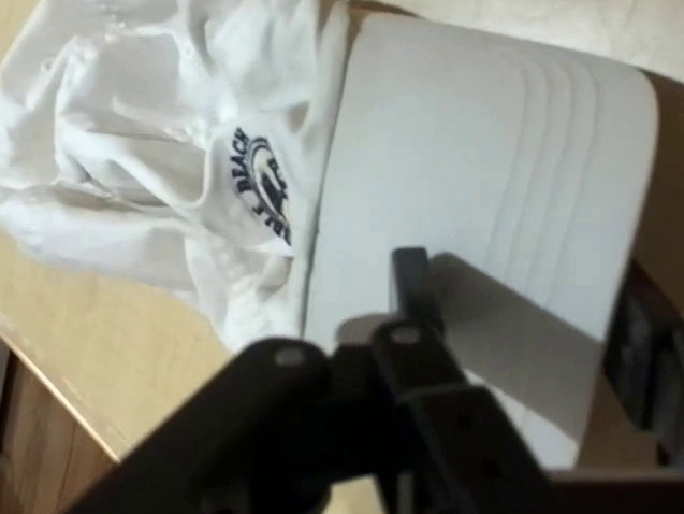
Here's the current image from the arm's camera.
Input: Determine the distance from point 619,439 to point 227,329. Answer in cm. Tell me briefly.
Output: The estimated distance from point 227,329 to point 619,439 is 12.0 cm.
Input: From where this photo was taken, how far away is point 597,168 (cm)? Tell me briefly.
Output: The distance between the lens and point 597,168 is 15.4 cm.
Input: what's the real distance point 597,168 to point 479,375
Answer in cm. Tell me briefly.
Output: Point 479,375 lies at a distance from point 597,168 of about 5.1 cm.
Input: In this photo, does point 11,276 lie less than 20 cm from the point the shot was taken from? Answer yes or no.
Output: no
